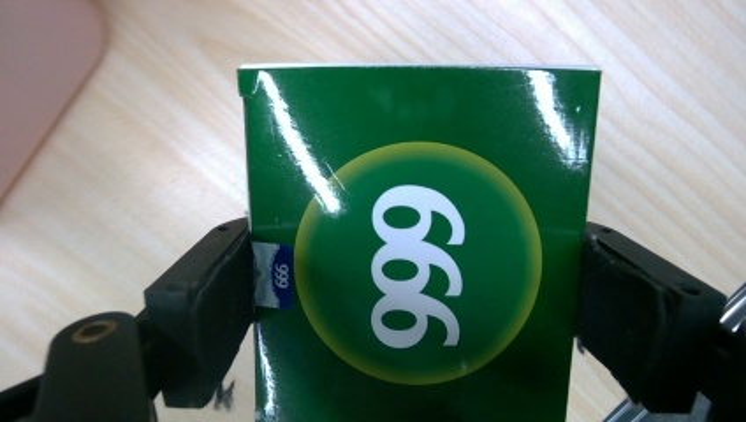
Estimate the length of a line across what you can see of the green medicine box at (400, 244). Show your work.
True size ≈ 7.2 cm
Endpoints: (257, 244), (579, 244)
Size in the image = 579 − 257 = 322 px
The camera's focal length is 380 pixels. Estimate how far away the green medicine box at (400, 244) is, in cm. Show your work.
Depth = focal length × true size / size in the image = 380 × 7.2 / 322 = 8.5 cm
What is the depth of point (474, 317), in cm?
8.7
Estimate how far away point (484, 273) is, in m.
0.085
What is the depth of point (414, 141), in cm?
8.2
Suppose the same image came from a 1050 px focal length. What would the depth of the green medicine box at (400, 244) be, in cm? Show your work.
Depth = focal length × true size / size in the image = 1050 × 7.2 / 322 = 23.5 cm
